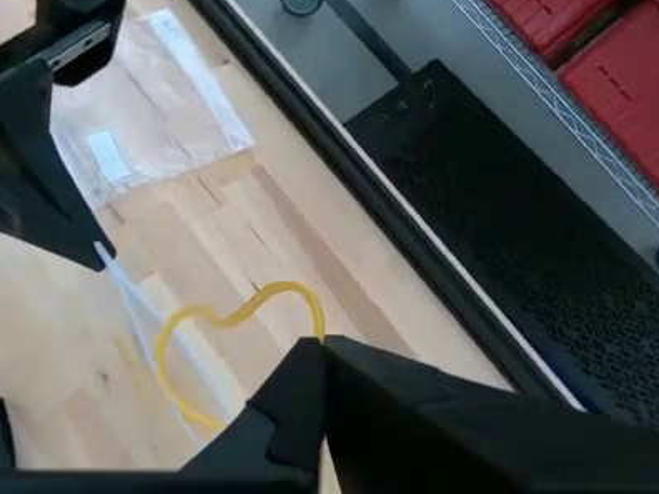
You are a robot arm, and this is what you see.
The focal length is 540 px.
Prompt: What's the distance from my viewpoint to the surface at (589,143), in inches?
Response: about 47.0 inches

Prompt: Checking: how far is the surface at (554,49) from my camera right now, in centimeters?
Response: about 119.3 centimeters

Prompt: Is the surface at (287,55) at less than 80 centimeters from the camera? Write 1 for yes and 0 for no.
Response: 0

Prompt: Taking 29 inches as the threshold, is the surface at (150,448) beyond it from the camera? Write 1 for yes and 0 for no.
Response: 0

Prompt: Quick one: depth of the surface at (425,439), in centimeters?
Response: about 6.1 centimeters

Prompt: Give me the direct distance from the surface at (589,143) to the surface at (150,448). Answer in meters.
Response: about 1.129 meters

